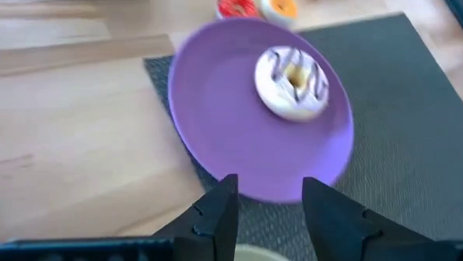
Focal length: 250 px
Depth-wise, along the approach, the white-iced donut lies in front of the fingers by 16.6 cm.
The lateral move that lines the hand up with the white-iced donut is 2.8 cm to the right.
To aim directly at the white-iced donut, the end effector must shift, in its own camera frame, up.
